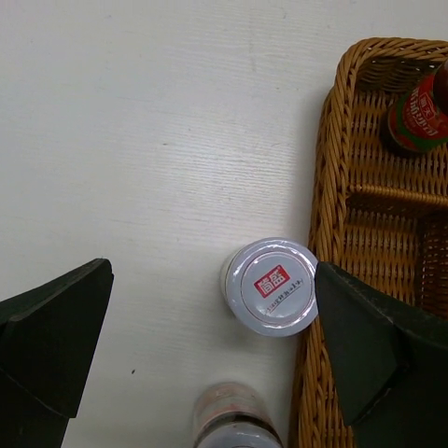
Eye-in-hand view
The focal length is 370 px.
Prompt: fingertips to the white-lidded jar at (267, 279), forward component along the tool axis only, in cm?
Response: Roughly 3.6 centimetres ahead of the tips.

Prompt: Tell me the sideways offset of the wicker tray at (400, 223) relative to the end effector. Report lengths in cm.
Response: About 16.2 centimetres right, I think.

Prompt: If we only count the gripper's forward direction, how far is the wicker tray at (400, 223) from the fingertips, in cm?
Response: Still 12.8 centimetres.

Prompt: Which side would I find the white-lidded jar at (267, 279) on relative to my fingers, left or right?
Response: Right, I think.

